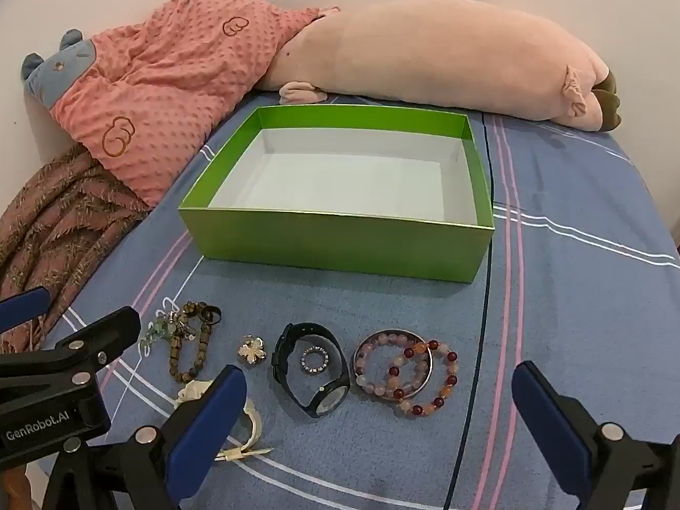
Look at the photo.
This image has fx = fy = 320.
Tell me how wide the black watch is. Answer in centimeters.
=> 6.8 cm
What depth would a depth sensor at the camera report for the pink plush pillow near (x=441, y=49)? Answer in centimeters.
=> 41.7 cm
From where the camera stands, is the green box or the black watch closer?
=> the black watch
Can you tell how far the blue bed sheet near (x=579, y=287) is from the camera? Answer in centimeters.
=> 29.0 cm
